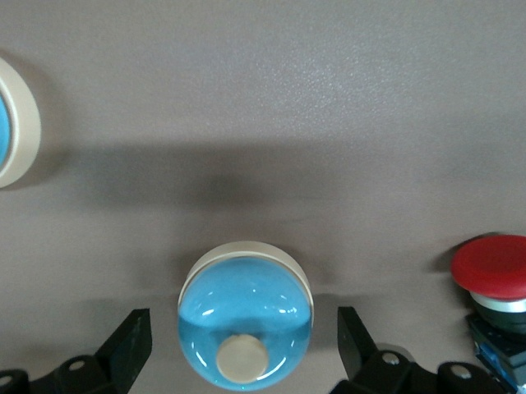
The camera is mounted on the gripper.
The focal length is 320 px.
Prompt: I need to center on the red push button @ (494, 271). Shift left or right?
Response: Looks like right.

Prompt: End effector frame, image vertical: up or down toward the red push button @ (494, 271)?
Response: Camera frame says up.

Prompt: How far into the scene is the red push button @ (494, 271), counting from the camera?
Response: Its depth is about 13.0 cm.

